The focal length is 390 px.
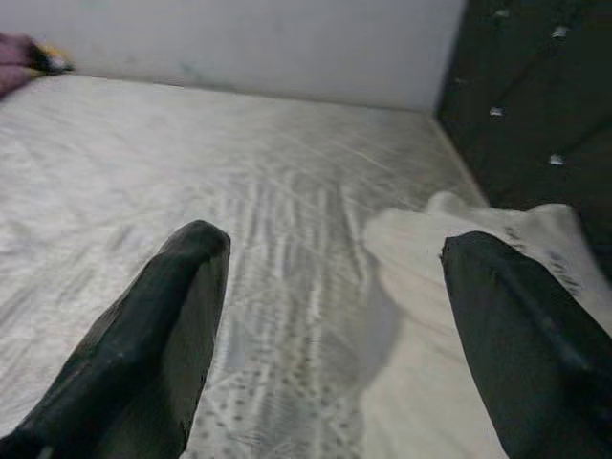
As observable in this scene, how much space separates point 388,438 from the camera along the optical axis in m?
0.34

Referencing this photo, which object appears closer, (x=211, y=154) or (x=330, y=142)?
(x=211, y=154)

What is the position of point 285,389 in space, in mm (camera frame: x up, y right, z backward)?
(-204, -26, -485)

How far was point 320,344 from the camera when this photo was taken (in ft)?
1.79

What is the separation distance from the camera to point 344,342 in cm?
55.2

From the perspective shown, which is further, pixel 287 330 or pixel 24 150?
pixel 24 150

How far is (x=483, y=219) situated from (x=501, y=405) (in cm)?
51.6

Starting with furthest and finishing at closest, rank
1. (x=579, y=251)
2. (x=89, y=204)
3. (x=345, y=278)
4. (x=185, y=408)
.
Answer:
1. (x=89, y=204)
2. (x=345, y=278)
3. (x=579, y=251)
4. (x=185, y=408)

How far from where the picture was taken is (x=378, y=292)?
0.50 m

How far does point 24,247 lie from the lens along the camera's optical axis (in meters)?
0.64

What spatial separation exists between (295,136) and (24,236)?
66.8cm

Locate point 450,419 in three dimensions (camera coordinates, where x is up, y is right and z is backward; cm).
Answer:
(-16.4, 12.3, -33.0)

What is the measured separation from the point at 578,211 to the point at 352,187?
429 millimetres

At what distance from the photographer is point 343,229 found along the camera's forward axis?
2.489 feet

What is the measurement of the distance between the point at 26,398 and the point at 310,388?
0.33 meters

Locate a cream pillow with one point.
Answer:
(449,316)

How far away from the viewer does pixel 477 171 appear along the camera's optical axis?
36.74 inches

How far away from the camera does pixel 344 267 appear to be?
2.214ft
